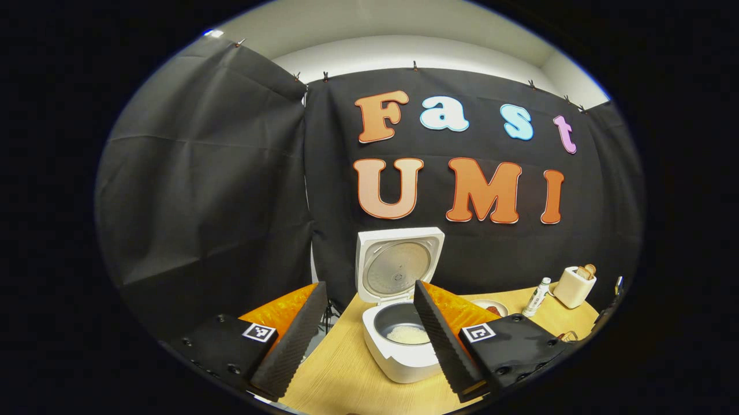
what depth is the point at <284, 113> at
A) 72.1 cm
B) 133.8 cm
A)
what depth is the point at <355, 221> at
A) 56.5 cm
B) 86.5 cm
B)
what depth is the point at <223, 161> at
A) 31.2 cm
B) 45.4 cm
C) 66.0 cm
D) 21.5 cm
B)
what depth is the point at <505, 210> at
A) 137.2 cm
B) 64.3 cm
B)
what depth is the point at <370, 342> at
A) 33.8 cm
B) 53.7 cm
A)
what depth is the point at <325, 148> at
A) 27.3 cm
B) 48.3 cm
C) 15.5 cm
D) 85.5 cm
D)
